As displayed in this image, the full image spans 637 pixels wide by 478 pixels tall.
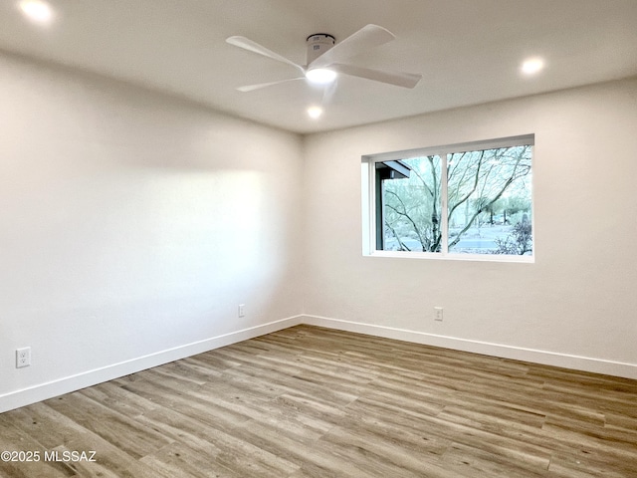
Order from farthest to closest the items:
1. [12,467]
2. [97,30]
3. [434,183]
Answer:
[434,183] → [97,30] → [12,467]

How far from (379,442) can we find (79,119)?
3.04 meters

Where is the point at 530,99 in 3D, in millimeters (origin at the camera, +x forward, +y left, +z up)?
(3561, -1883, 1245)

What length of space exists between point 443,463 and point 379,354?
1.80 m

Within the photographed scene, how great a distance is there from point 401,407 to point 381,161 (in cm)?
287

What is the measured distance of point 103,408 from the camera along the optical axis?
2654 mm

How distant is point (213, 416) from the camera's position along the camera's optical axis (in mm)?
2537

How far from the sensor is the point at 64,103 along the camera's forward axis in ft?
9.55

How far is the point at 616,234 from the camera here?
10.5ft

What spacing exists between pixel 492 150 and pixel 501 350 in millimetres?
1924

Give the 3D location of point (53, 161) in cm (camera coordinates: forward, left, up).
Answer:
(284, 189, 55)

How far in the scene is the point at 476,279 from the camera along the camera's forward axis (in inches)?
152

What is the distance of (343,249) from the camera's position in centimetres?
474

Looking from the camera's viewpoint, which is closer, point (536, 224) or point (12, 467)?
point (12, 467)

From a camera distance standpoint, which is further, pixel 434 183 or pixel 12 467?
pixel 434 183

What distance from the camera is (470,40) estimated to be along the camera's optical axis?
2.50m

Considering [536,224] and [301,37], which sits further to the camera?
[536,224]

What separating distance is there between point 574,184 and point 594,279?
0.80 m

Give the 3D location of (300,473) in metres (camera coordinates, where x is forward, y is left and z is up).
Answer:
(1.95, 0.09, -1.14)

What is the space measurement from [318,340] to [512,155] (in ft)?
8.87

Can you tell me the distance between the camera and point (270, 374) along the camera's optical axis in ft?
10.8

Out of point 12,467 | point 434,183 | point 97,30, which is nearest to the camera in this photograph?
point 12,467

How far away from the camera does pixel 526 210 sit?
379 cm
